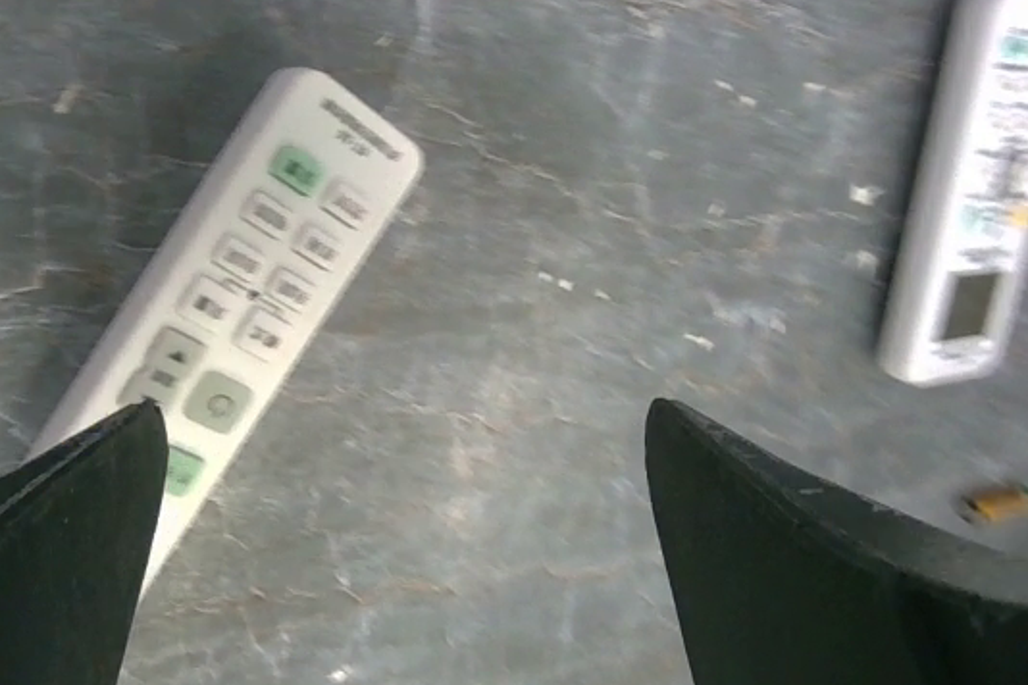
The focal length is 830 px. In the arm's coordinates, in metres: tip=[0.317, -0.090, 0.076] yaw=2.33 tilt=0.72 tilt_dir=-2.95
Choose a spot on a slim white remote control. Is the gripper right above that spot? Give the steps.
Slim white remote control: pixel (1021, 27)
Where the gripper would land: (318, 350)
Offset right in the image ≈ 0.224 m
Offset up in the image ≈ 0.072 m
Image right, in the arm's axes = (cos(yaw), sin(yaw)) = (cos(2.33), sin(2.33)) = (-0.688, 0.725)
Image up, in the arm's axes = (-sin(yaw), cos(yaw)) = (-0.725, -0.688)
Move = offset right × image right + offset up × image up = 0.224 × (-0.688, 0.725) + 0.072 × (-0.725, -0.688) = (-0.206, 0.113) m
Goal = tip + move = (0.317, -0.090) + (-0.206, 0.113) = (0.111, 0.023) m
Length of the move = √((-0.206)² + 0.113²) = 0.235 m
Lined up (within 0.02 m)? 0.235 ≥ 0.02, so no
